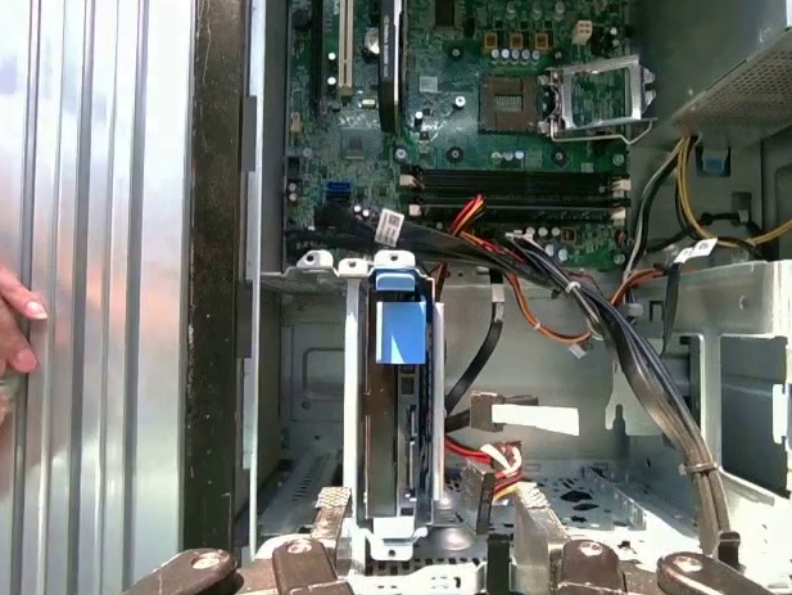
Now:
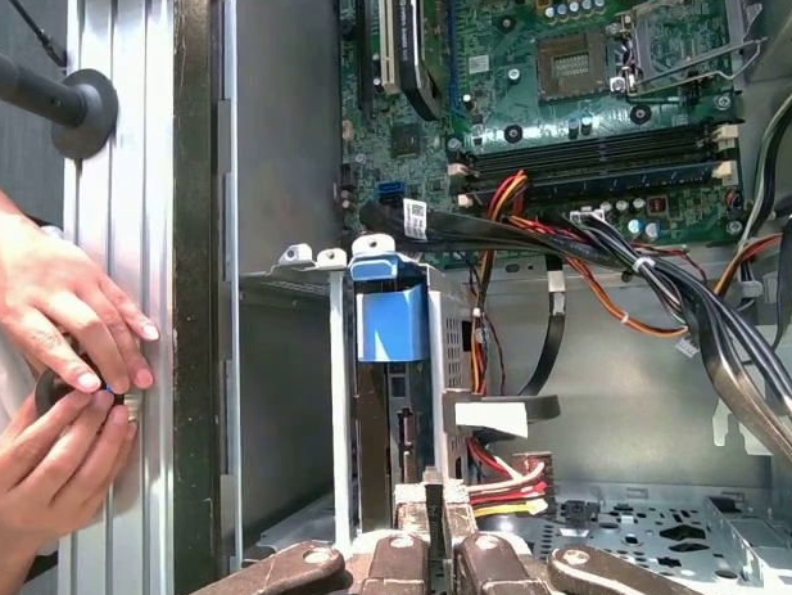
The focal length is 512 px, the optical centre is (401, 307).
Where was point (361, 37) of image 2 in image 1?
[317, 33]
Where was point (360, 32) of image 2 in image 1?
[315, 27]
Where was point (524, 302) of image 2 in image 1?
[451, 305]
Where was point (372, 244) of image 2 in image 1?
[393, 258]
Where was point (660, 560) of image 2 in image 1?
[572, 518]
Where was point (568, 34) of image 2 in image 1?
[507, 75]
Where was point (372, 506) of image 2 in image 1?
[377, 491]
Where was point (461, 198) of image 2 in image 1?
[412, 208]
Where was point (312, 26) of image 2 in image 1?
[277, 13]
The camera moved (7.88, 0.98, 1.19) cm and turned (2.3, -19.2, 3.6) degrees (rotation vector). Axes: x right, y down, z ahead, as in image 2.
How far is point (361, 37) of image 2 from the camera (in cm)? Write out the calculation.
Same point in image 1: (317, 33)
Lens distortion: small
Without the rotation = (317, 33) rotated by (-2.3, 19.2, -3.6) degrees = (474, 60)
Shift in x = 474 − 361 = 113 px
Pixels from centre = 474 − 401 = 73 px
Depth = (focal length × move right − pixels from centre × move ahead) / shift = (512 × 7.88 − 73 × 1.19) / 113 = (4034.56 − 86.87) / 113 = 3947.69 / 113 = 34.9 cm
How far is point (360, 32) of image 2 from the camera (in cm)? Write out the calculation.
Same point in image 1: (315, 27)
Lens distortion: small
Without the rotation = (315, 27) rotated by (-2.3, 19.2, -3.6) degrees = (472, 55)
Shift in x = 472 − 360 = 112 px
Pixels from centre = 472 − 401 = 71 px
Depth = (focal length × move right − pixels from centre × move ahead) / shift = (512 × 7.88 − 71 × 1.19) / 112 = (4034.56 − 84.49) / 112 = 3950.07 / 112 = 35.3 cm
